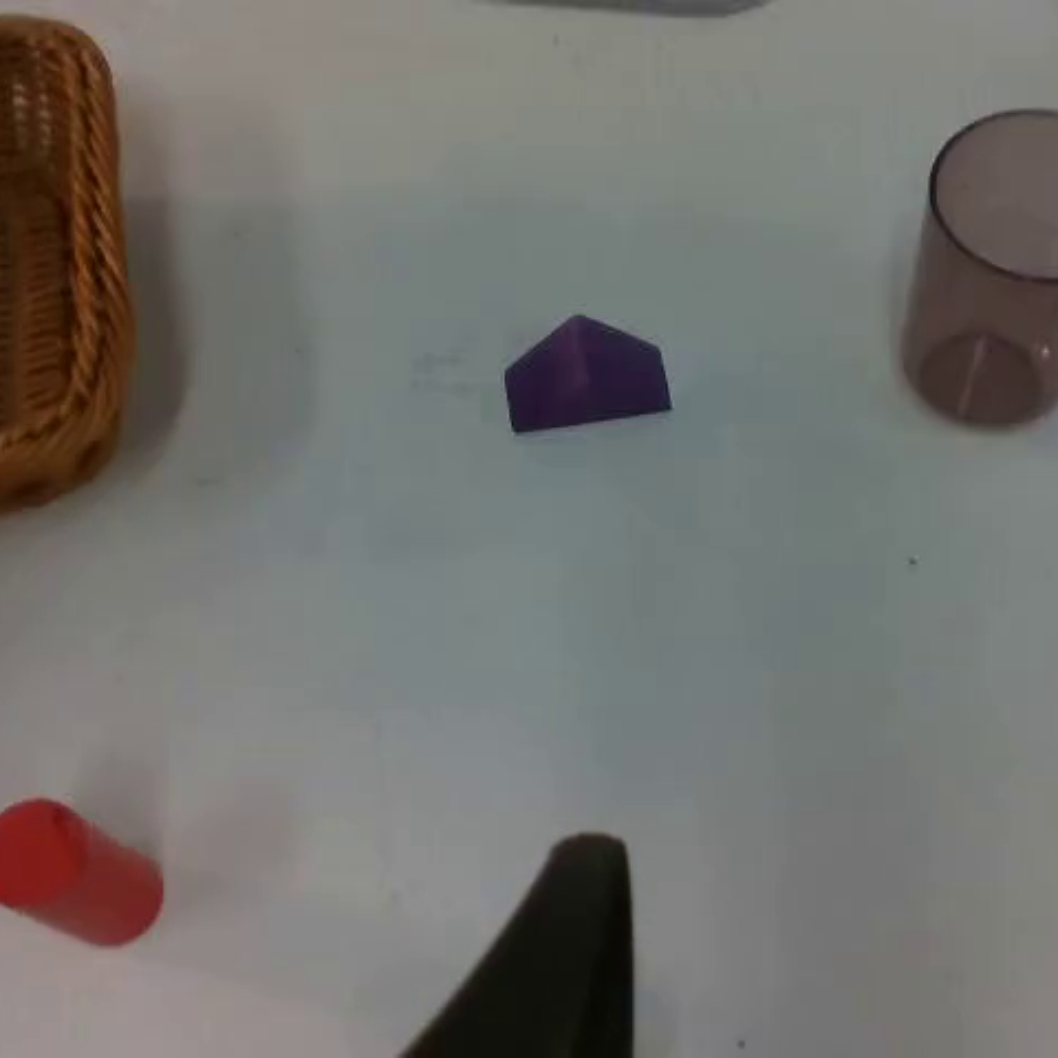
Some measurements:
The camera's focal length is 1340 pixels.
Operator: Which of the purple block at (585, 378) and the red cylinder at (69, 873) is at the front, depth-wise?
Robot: The red cylinder
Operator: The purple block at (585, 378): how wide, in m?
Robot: About 0.04 meters
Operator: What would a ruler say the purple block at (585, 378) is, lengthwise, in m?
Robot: About 0.06 meters
